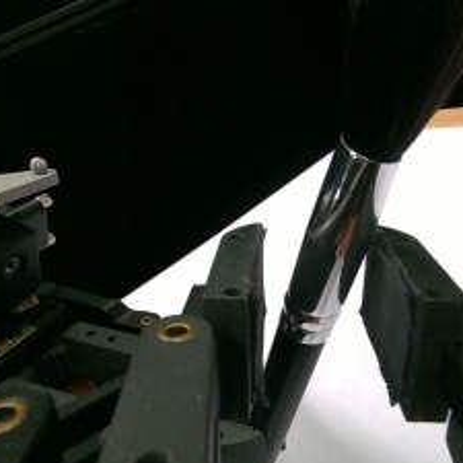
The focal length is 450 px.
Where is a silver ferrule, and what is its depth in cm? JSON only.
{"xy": [342, 223], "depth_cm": 8.4}
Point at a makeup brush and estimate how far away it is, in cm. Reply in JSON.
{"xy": [418, 40], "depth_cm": 6.1}
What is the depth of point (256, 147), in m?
1.04
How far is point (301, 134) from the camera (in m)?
1.12
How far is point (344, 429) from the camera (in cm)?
22.6
